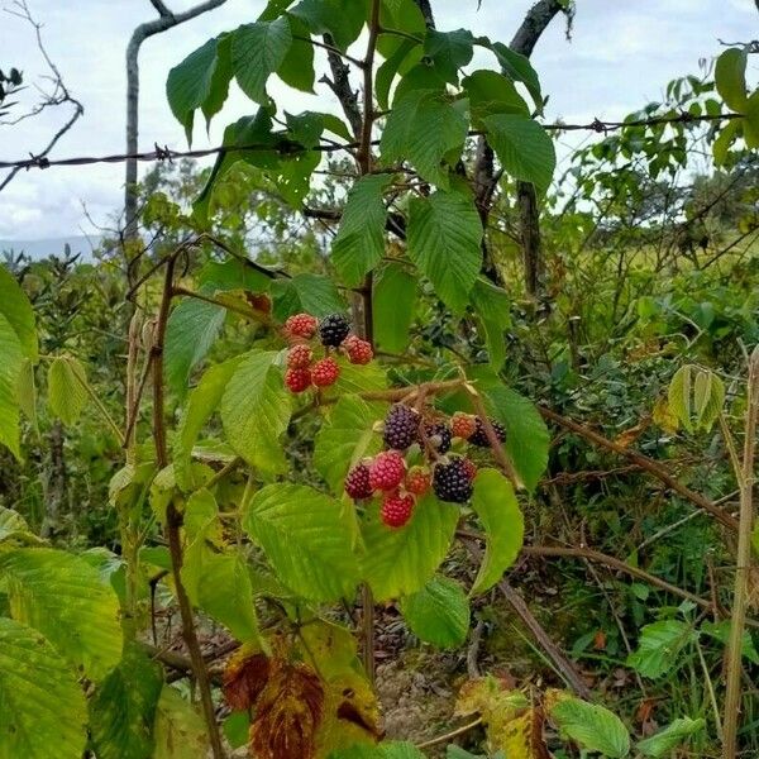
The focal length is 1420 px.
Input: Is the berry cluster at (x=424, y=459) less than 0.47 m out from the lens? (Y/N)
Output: N
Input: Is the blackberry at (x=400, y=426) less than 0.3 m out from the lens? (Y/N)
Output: N
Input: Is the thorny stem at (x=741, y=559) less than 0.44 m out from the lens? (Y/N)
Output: N
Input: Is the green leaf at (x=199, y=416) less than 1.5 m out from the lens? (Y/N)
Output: Y
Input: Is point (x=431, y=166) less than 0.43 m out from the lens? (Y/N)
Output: N
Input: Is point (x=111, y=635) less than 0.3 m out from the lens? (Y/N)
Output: N
